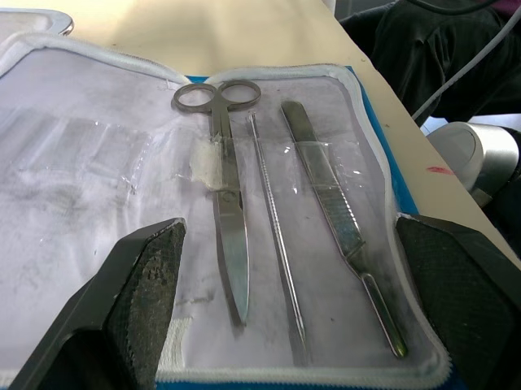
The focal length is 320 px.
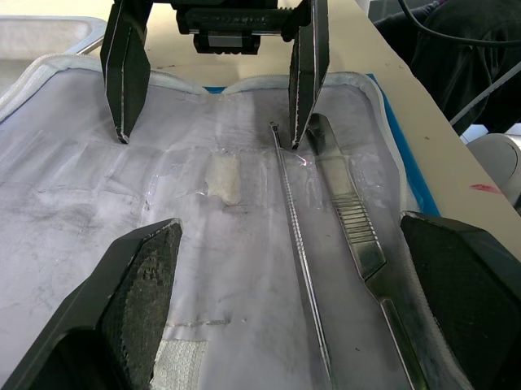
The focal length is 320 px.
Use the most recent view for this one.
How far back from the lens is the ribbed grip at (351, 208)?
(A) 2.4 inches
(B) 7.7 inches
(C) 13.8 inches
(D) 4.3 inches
D

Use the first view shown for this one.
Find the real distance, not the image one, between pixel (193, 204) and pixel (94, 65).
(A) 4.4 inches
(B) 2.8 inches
A

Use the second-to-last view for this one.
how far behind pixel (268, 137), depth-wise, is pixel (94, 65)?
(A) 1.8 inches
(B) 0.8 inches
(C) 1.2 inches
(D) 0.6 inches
C

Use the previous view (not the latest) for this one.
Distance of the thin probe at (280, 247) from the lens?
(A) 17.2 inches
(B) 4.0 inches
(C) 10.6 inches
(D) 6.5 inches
B

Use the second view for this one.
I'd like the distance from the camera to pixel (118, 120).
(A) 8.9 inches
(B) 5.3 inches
B

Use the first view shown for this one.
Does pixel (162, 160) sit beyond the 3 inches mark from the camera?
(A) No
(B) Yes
B

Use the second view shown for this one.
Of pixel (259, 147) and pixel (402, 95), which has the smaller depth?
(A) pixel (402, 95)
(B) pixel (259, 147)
B

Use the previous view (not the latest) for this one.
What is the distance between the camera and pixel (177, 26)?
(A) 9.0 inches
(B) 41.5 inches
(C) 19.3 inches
A

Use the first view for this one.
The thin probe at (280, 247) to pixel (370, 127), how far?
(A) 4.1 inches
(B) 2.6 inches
B

